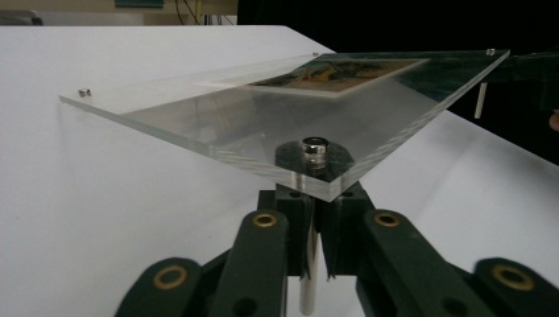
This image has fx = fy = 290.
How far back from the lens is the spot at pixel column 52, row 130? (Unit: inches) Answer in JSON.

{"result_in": 7.7}

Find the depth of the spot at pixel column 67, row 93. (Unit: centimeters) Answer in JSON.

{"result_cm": 23.3}

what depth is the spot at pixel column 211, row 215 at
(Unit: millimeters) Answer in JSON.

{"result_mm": 172}

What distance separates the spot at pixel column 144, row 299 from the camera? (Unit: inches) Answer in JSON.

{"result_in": 2.0}

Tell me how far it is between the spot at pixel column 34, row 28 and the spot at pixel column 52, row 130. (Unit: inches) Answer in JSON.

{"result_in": 7.7}

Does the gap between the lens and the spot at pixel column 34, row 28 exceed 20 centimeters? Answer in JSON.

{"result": true}

